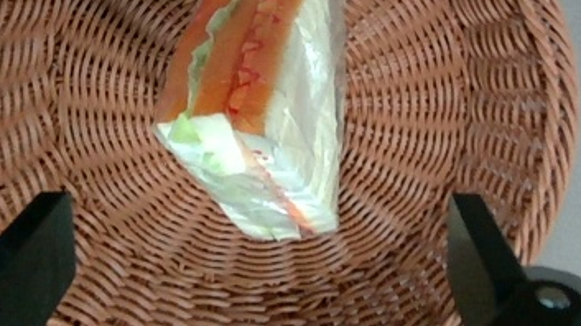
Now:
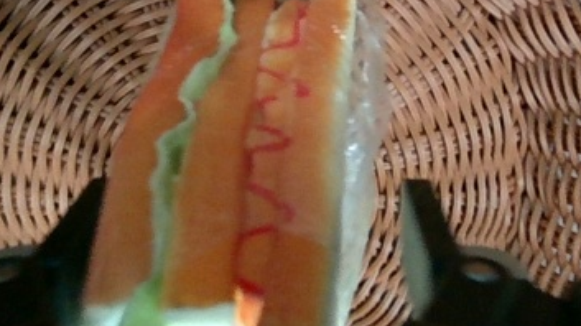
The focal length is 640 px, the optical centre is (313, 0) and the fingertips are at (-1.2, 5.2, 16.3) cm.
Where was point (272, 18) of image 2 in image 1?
out of view
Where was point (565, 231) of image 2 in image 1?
[498, 105]
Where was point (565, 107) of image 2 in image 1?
[484, 20]
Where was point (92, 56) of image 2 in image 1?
[164, 25]
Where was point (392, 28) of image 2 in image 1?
out of view
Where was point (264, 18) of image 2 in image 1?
out of view
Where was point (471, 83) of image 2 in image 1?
[420, 13]
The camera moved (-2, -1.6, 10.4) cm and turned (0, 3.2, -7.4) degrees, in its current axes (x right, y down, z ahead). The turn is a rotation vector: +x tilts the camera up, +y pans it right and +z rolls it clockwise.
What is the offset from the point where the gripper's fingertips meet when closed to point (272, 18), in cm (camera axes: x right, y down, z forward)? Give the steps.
Same point in image 1: out of view, so can't triangulate
Estimated depth: about 16.7 cm
Right of the camera = (x - centre x) * depth / focal length = (272 - 313) * 16.7 / 640 = -1.1 cm
Down from the camera = (y - centre y) * depth / focal length = (18 - 0) * 16.7 / 640 = 0.5 cm
From the fingertips = (right, down, depth) - fingertips = (-1.1, 0.5, 16.7) - (-1.2, 5.2, 16.3) = (0.1, -4.7, 0.4) cm
Between the fingers? no
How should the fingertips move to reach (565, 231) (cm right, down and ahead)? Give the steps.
Same point in image 1: (498, 105)
Lens distortion: small
Without the rotation = (498, 105) rotated by (0, -3.2, 7.4) degrees = (445, 124)
Shift in x = 445 - 565 = -120 px
Pixels from centre = 445 - 313 = 132 px
Depth = (focal length * move right - pixels from centre * move ahead) / shift = (640 * (-2) - 132 * 10.4) / (-120) = (-1280 - 1372.8) / (-120) = -2652.8 / (-120) = 22.1 cm
Right of the camera = (x - centre x) * depth / focal length = (565 - 313) * 22.1 / 640 = 8.7 cm
Down from the camera = (y - centre y) * depth / focal length = (231 - 0) * 22.1 / 640 = 8.0 cm
From the fingertips = (right, down, depth) - fingertips = (8.7, 8.0, 22.1) - (-1.2, 5.2, 16.3) = (9.9, 2.8, 5.8) cm
Between the fingers? no
